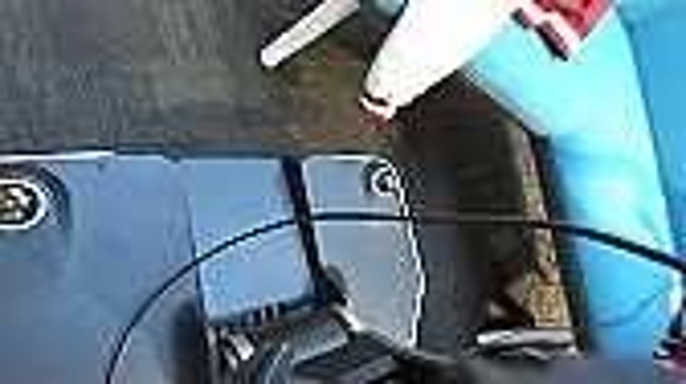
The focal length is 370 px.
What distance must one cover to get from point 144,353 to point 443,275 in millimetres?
967

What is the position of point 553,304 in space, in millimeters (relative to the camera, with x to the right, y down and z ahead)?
(957, 456, 1622)

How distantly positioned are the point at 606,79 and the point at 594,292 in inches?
20.96

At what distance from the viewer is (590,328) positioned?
94.9 cm

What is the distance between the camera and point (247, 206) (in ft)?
1.822

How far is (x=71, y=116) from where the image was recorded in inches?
25.37

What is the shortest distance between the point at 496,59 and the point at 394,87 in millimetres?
210

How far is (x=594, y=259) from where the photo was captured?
0.918m

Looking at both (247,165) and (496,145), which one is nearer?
(247,165)

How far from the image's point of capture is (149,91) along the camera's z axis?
0.732 m

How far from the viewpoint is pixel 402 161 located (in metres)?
1.161

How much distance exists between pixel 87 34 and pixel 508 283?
1.504 m

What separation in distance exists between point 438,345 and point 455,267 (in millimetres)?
264

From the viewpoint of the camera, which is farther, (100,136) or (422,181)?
(422,181)

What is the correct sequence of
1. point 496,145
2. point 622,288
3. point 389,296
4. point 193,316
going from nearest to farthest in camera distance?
point 193,316, point 389,296, point 622,288, point 496,145

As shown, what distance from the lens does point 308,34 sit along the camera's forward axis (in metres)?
0.798

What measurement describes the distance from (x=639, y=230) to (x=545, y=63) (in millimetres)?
518

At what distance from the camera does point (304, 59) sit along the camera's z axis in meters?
0.980

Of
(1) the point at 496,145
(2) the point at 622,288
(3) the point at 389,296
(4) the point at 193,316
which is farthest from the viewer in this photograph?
(1) the point at 496,145

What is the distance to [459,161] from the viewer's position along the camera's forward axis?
1.343m

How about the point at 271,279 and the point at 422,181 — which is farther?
the point at 422,181

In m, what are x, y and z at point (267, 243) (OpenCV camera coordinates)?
(-0.108, 0.063, 0.561)

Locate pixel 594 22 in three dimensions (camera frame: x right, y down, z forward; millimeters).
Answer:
(516, -362, 733)
